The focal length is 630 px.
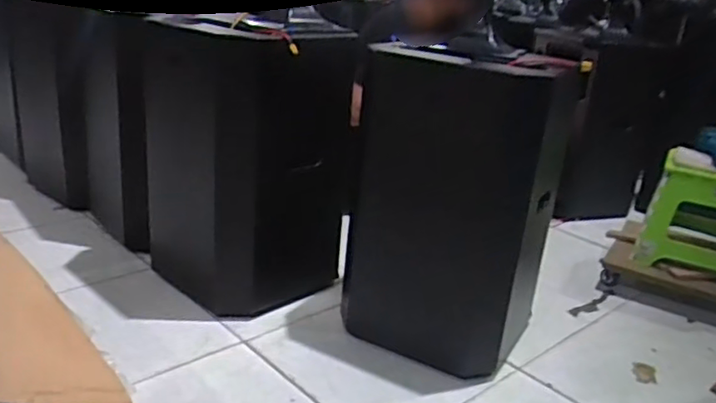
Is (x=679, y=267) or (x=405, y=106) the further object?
(x=679, y=267)

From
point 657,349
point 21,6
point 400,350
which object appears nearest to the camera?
point 400,350

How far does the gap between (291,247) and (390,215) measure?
0.854 ft

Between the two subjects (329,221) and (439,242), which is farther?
(329,221)

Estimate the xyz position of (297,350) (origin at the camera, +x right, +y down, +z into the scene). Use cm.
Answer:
(-12.0, 29.5, 125.3)

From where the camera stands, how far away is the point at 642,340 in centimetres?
140.5

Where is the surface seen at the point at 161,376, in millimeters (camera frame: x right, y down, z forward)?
(-351, 314, 1132)

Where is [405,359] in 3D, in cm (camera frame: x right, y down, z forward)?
(9.1, 30.4, 121.8)

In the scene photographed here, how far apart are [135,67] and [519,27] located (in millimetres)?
1404

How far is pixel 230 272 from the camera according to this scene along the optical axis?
50.17 inches

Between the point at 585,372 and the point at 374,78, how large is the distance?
70.5cm

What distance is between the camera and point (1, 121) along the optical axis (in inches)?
78.42

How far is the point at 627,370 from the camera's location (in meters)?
1.272

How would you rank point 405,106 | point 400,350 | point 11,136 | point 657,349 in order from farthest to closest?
point 11,136, point 657,349, point 400,350, point 405,106

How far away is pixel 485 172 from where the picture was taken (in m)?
1.079

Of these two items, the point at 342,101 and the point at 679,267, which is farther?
the point at 679,267

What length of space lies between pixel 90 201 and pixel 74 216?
0.077m

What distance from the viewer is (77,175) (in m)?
1.724

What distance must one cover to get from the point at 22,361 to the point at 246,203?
681 mm

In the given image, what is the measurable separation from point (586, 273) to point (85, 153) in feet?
4.475

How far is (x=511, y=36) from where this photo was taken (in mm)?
2243

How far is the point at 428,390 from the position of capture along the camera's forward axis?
47.14 inches

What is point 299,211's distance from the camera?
131.2 cm
